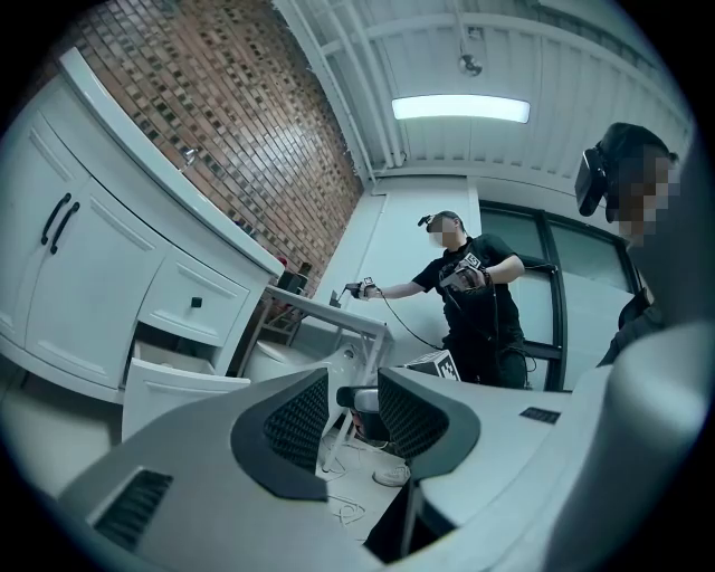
> Would you say the spot at (268, 303) lies more than 0.71m from where the camera is?
Yes
> I'd like the distance from the camera to the spot at (361, 225). Reply in plain English.
The z-distance from the camera to the spot at (361, 225) is 1.80m.
> How far does the spot at (361, 225) sit from the spot at (276, 197)? Reply in plain English.
A string stretched from the spot at (276, 197) to the spot at (361, 225) would measure 0.98m.
> What's the depth to the spot at (276, 197)? Reply in plain English.
In camera coordinates, the spot at (276, 197) has a depth of 1.04m.
> What's the camera's distance to the spot at (497, 202)? Reply in plain English.
From the lens, the spot at (497, 202) is about 1.57m away.
> What is the Euclidean distance between the spot at (230, 299) and the spot at (315, 151)? Reply in plain English.
Between the spot at (230, 299) and the spot at (315, 151), the distance is 1.44m.
